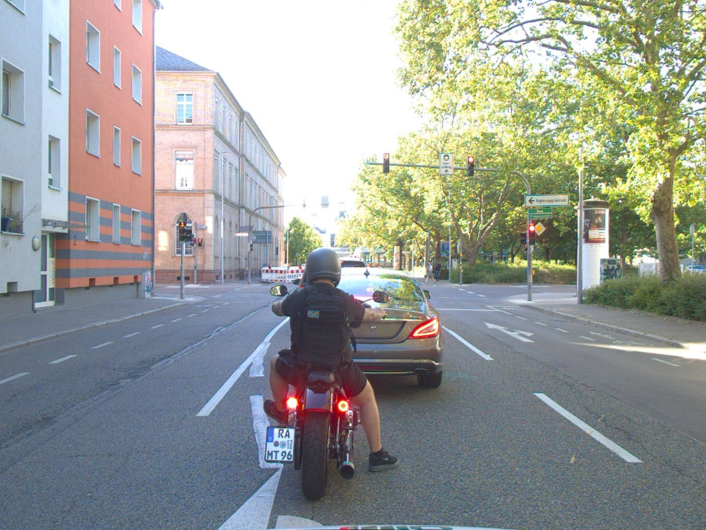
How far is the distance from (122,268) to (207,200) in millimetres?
21563

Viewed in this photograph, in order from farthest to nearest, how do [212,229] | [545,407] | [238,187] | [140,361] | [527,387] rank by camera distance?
[238,187] > [212,229] > [140,361] > [527,387] > [545,407]

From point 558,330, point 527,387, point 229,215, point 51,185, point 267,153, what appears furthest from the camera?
point 267,153

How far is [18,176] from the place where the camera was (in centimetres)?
1835

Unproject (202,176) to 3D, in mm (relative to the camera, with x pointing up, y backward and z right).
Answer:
(5696, -48244, -10180)

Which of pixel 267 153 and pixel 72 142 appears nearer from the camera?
pixel 72 142

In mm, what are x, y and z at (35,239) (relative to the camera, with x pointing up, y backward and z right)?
(666, -19308, -8578)

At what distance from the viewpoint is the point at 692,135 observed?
2165cm

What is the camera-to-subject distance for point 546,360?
1149cm

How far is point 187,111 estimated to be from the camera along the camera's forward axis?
54705mm

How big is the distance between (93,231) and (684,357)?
1922 cm

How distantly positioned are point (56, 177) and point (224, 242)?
32.4m

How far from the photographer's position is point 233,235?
5738 cm

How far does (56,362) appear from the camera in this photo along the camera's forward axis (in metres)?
11.2

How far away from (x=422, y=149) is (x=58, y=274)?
3405 cm

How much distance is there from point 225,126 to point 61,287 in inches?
1318

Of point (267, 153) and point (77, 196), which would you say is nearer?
point (77, 196)

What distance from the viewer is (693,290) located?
18.1 metres

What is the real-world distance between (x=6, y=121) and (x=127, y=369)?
1000 cm

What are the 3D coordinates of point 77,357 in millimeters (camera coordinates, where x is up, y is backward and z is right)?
(-1476, -12040, -4635)

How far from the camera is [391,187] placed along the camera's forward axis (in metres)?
71.1

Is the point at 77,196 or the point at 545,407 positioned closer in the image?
the point at 545,407

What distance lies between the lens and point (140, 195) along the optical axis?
29.2 meters
